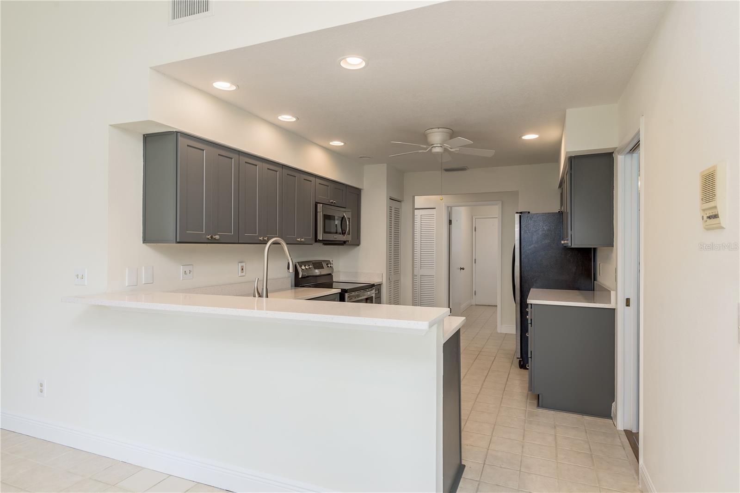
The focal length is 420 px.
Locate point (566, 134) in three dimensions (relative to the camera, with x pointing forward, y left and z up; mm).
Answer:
(3324, -1541, 878)

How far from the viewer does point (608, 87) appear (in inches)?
112

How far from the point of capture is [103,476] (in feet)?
7.72

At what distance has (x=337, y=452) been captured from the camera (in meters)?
2.04

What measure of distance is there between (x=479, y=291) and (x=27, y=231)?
8.15 m

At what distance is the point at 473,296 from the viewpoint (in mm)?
9391

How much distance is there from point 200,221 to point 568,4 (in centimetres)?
251

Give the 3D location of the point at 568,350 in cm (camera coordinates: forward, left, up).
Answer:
(334, -156, -82)

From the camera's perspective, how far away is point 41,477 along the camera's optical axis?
233 centimetres

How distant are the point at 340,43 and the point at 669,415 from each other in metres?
2.36

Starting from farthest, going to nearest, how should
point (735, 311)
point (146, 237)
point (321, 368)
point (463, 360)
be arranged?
point (463, 360) > point (146, 237) > point (321, 368) > point (735, 311)

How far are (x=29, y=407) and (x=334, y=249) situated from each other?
3.41 m

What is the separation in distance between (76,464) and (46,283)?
3.86 feet

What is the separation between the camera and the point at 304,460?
6.92ft

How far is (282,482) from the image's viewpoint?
7.04 ft

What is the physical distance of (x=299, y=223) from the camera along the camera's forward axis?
13.7ft

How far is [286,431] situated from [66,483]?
4.14 feet

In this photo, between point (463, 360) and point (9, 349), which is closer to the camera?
point (9, 349)

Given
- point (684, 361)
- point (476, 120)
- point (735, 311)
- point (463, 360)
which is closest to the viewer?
point (735, 311)

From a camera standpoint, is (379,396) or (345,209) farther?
(345,209)

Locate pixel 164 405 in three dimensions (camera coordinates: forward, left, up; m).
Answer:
(2.43, 1.18, -0.92)

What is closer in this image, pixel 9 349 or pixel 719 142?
pixel 719 142

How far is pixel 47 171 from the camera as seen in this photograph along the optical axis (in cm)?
283
